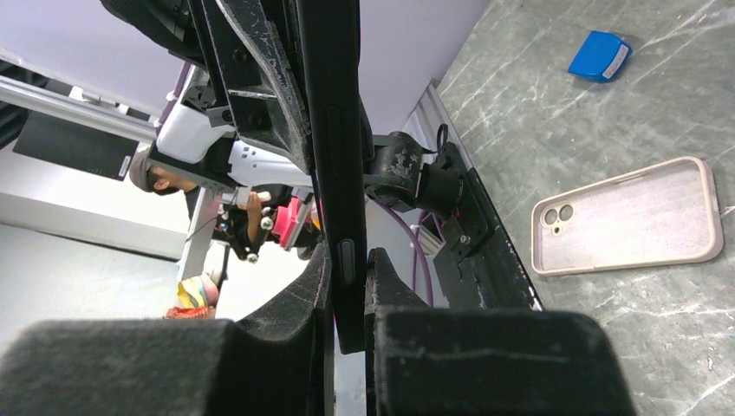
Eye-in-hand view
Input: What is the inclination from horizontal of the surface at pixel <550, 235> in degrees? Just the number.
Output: 3
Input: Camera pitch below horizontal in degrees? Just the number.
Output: 21
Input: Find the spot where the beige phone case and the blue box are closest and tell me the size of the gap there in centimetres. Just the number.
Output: 10
